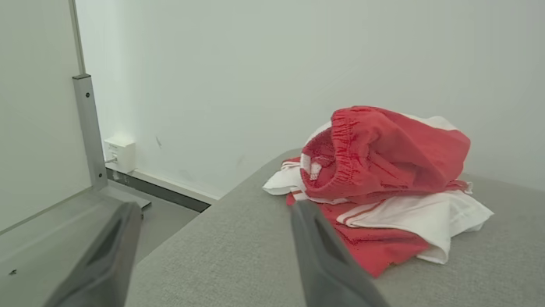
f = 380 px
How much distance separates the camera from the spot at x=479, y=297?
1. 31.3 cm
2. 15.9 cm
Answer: 1. 31.3 cm
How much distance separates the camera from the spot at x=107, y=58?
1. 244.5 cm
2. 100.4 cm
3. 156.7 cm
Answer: 2. 100.4 cm
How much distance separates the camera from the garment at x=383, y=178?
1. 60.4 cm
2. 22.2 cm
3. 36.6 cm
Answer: 3. 36.6 cm
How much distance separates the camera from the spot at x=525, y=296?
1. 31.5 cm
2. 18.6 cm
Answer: 1. 31.5 cm
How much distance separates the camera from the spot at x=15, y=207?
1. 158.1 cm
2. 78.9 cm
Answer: 2. 78.9 cm
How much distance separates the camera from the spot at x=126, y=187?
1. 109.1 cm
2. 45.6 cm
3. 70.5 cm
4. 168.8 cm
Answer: 1. 109.1 cm
